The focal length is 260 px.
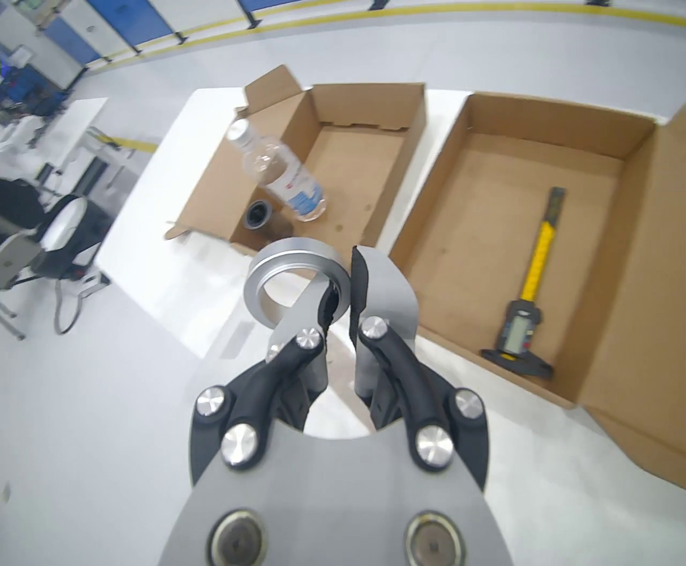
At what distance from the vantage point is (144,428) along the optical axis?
1.363 meters

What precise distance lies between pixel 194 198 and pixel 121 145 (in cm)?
342.3

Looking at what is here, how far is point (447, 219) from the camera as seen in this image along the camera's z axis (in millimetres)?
357

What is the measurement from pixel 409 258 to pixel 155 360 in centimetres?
174.3

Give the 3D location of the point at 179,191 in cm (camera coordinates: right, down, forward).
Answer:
(-40.4, -19.8, 62.4)

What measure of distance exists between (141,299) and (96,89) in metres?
6.295

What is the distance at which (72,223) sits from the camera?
72.36 inches

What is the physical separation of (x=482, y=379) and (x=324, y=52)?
2.535 m

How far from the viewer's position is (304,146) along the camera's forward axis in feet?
1.574

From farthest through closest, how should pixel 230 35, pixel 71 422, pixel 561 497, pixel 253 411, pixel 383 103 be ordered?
pixel 230 35 > pixel 71 422 > pixel 383 103 > pixel 561 497 > pixel 253 411

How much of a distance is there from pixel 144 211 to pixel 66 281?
7.993 ft

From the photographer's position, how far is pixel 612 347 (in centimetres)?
20.5

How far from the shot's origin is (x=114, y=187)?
2383 millimetres

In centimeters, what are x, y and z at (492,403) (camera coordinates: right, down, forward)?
(16.9, 14.8, 27.8)

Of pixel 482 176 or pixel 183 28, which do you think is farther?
pixel 183 28

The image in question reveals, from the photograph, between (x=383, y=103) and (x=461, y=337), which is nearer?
(x=461, y=337)

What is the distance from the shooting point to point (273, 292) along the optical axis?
1.413 feet

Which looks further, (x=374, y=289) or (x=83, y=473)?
(x=83, y=473)

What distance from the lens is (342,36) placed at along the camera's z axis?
6.433 feet

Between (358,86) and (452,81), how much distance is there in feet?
4.755

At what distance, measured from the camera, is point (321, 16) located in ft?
6.930

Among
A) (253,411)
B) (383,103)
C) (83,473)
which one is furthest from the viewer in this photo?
(83,473)

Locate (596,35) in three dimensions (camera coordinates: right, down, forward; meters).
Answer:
(1.385, -1.280, 1.193)
